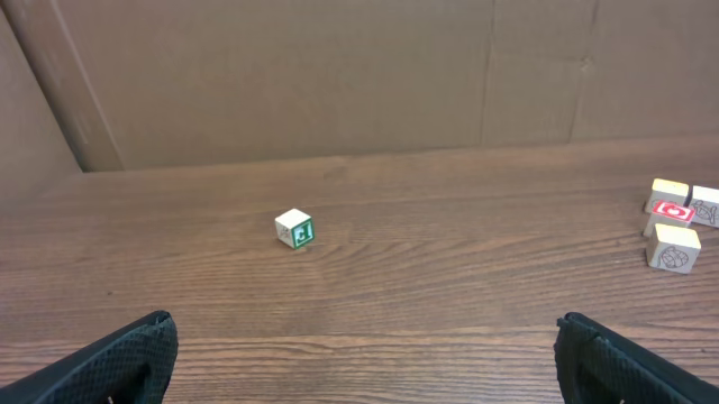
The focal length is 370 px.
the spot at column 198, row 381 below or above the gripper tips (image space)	below
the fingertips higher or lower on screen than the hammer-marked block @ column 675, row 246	lower
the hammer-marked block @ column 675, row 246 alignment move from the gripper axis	27.5 centimeters right, 10.0 centimeters down
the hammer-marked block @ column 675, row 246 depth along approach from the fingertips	19.7 centimeters
